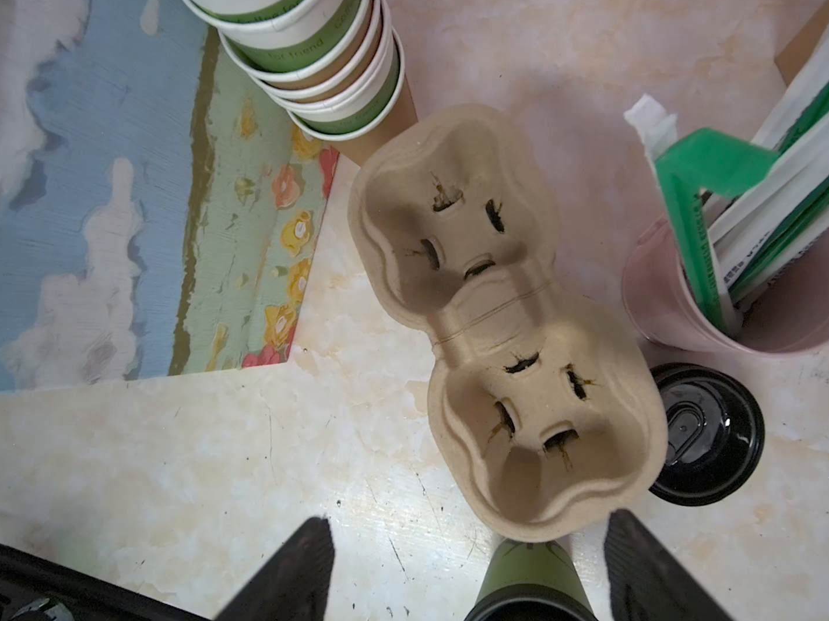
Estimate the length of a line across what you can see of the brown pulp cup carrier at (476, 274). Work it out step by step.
Actual size ≈ 21.2 cm
Edge pixels: (405, 131), (599, 520)
Size in pixels = √((599 − 405)² + (520 − 131)²) = 435 px
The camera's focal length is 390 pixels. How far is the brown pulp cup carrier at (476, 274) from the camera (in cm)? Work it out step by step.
Depth = focal length × actual size ÷ size in pixels = 390 × 21.2 ÷ 435 = 19.0 cm
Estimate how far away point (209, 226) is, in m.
0.238
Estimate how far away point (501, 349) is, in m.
0.202
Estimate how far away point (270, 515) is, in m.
0.341
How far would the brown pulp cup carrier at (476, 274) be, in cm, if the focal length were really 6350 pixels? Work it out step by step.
Depth = focal length × actual size ÷ size in pixels = 6350 × 21.2 ÷ 435 = 309.5 cm
